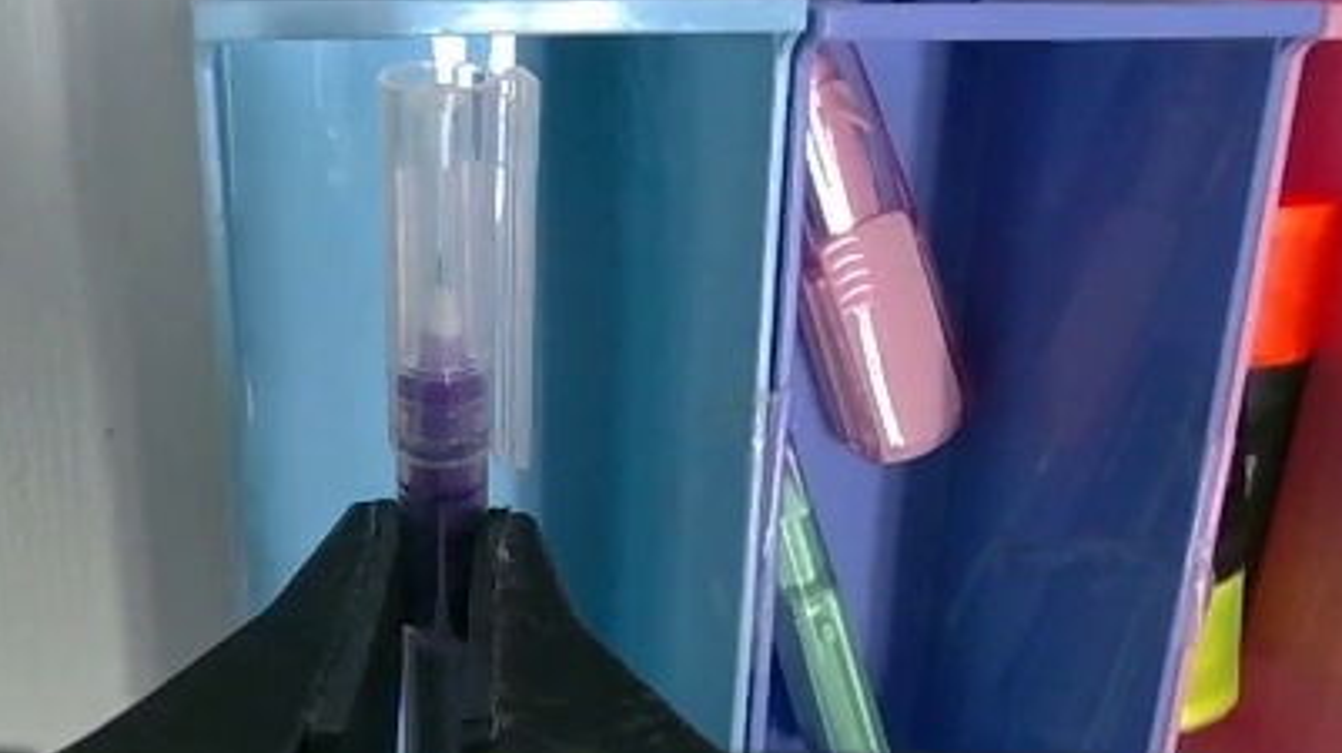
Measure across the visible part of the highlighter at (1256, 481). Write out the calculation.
Physical size ≈ 10.6 cm
Endpoints: (1214, 719), (1308, 199)
Size in the image = √((1308 - 1214)² + (719 - 199)²) = 528 px
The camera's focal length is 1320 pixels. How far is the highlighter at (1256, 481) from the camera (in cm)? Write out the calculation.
Depth = focal length × physical size / size in the image = 1320 × 10.6 / 528 = 26.5 cm
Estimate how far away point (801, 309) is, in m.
0.25
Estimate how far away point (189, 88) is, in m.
0.22
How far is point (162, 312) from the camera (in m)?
0.23
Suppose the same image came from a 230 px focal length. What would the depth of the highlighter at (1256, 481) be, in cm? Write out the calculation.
Depth = focal length × physical size / size in the image = 230 × 10.6 / 528 = 4.6 cm
